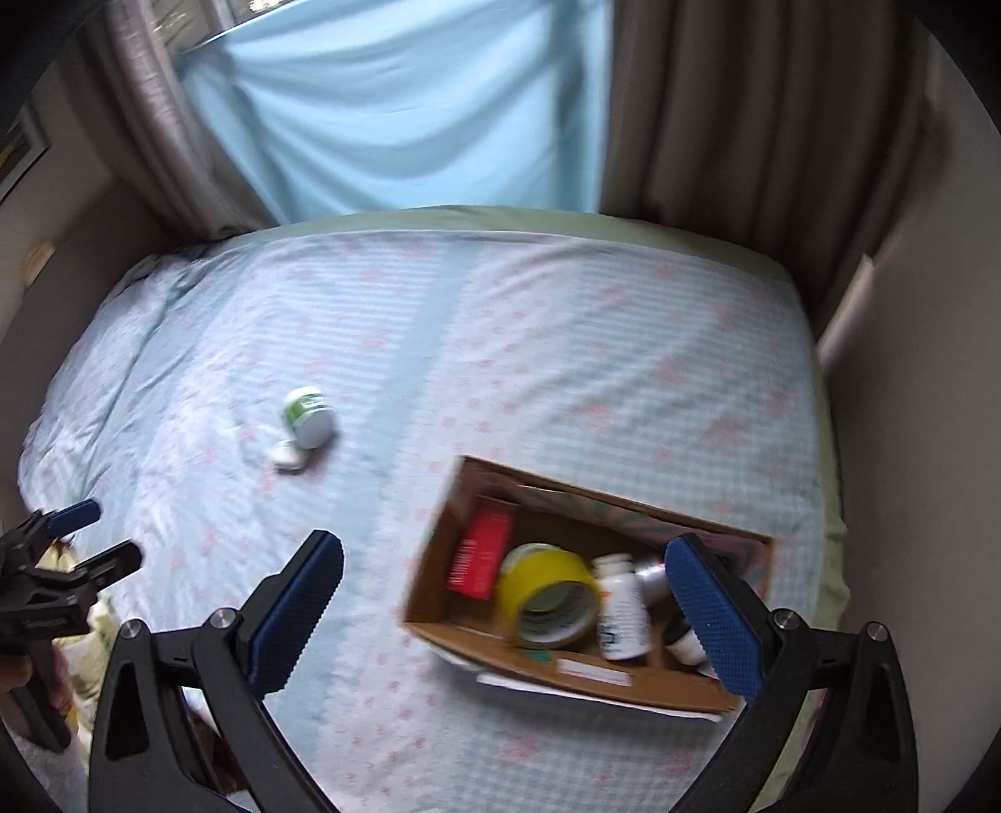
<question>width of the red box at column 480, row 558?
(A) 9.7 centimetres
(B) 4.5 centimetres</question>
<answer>(B)</answer>
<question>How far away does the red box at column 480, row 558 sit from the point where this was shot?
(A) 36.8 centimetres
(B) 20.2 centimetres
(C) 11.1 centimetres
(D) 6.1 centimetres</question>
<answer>(A)</answer>
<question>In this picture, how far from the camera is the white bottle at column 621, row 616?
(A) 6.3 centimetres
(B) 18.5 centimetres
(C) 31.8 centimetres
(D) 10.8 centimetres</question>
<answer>(C)</answer>
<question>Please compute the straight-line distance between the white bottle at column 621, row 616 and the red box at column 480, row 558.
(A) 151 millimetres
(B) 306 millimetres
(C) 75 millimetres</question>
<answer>(A)</answer>
